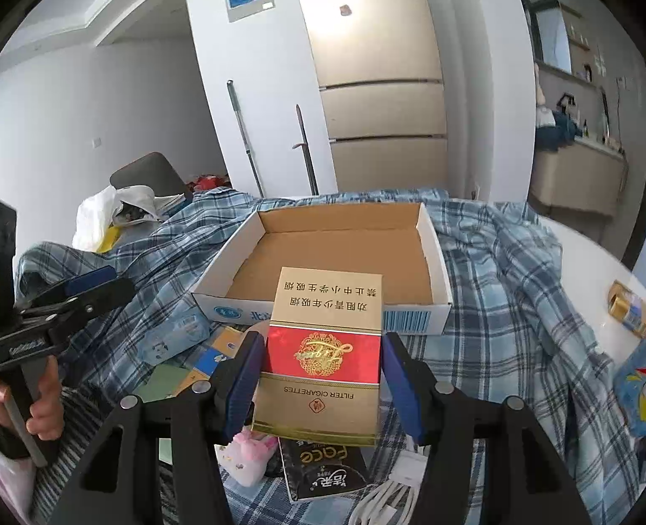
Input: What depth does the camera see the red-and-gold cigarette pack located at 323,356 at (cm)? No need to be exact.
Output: 11 cm
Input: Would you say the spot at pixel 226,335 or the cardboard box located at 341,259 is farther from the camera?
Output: The cardboard box located at 341,259
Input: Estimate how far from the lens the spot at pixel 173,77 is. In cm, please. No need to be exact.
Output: 222 cm
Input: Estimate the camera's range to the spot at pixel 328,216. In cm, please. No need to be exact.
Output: 35 cm
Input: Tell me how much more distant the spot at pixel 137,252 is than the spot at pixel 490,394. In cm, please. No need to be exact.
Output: 21 cm
